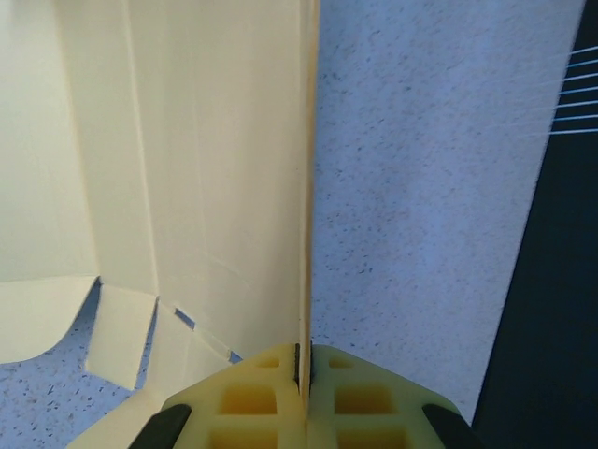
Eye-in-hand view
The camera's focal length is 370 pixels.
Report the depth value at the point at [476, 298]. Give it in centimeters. 44.2cm
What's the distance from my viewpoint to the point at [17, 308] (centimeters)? 17.9cm
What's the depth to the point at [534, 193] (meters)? 0.481m
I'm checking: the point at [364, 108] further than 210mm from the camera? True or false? true
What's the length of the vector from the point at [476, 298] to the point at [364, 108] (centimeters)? 27.9cm
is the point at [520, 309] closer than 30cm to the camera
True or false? false
